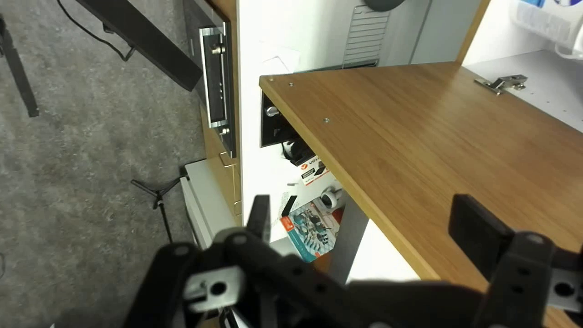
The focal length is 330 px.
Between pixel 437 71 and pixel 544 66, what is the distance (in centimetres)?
31.6

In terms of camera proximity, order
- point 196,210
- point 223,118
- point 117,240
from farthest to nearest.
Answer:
point 117,240 → point 196,210 → point 223,118

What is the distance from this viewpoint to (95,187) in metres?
2.292

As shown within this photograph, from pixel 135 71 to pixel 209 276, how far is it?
2.072 m

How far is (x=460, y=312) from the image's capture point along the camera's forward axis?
0.085 metres

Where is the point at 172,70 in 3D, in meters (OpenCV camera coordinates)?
(-0.153, -0.120, 0.426)

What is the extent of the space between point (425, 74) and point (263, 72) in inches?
25.28

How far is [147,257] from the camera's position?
3082 millimetres

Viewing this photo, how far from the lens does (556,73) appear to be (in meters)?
0.743

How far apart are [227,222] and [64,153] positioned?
106.6cm

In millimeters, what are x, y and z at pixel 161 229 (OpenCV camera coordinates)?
(-1135, 562, 2899)

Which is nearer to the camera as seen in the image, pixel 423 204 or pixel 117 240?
pixel 423 204

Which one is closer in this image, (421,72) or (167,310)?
(167,310)

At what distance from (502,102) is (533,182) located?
0.246 meters

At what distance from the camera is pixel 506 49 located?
75.9 cm

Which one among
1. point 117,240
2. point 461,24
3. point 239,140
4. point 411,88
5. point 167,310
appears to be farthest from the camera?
point 117,240

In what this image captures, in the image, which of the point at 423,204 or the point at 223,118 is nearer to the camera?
the point at 423,204

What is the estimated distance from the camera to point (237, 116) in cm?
130.5

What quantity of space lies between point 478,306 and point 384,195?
255mm

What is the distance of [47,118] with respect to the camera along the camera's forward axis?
6.083ft

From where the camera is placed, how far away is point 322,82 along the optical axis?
51.8 cm

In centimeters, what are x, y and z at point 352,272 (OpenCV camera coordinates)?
(15.0, 27.2, 84.3)

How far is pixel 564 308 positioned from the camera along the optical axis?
114 millimetres
